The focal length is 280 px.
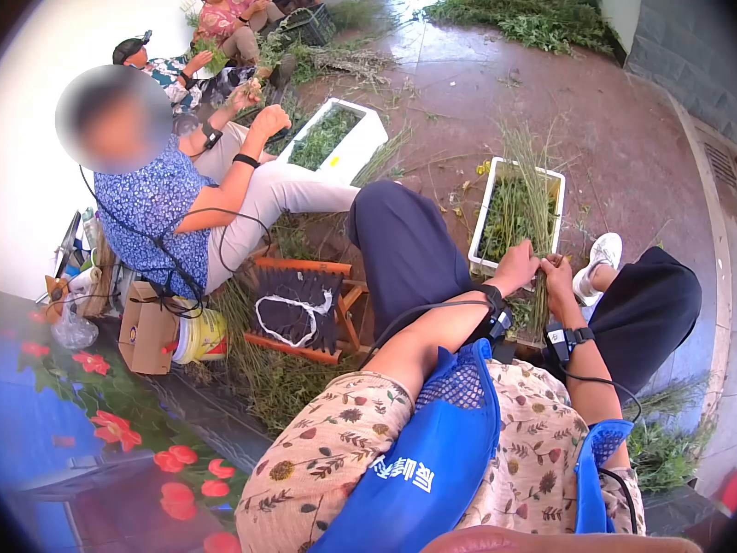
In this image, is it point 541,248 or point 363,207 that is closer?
point 363,207

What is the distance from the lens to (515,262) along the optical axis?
0.483 metres

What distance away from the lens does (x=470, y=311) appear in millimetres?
423

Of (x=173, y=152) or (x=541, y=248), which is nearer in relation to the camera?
(x=541, y=248)

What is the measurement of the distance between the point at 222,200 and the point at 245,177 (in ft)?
0.273

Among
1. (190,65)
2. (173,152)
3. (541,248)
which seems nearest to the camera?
(541,248)

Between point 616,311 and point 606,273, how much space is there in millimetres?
202

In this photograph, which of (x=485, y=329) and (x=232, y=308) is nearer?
(x=485, y=329)

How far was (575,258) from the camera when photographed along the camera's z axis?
726 millimetres

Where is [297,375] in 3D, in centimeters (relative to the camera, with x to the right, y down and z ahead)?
(-24.9, 34.4, 92.1)

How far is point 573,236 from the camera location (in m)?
0.738

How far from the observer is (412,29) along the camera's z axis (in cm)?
113.0

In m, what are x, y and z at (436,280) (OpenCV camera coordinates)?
(0.110, 0.007, 0.452)

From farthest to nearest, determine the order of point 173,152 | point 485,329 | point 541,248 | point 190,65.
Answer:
point 190,65 → point 173,152 → point 541,248 → point 485,329

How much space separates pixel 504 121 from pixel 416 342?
2.717 feet

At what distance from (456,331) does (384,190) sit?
0.809 ft

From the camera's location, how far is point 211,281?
725 millimetres

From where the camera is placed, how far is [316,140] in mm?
940

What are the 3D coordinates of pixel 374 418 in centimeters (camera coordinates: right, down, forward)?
(0.5, 12.2, 22.0)

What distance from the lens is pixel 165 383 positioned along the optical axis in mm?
819

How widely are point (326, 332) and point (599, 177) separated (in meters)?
1.066

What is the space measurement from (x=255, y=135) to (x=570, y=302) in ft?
2.614

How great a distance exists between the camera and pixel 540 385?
0.988 feet
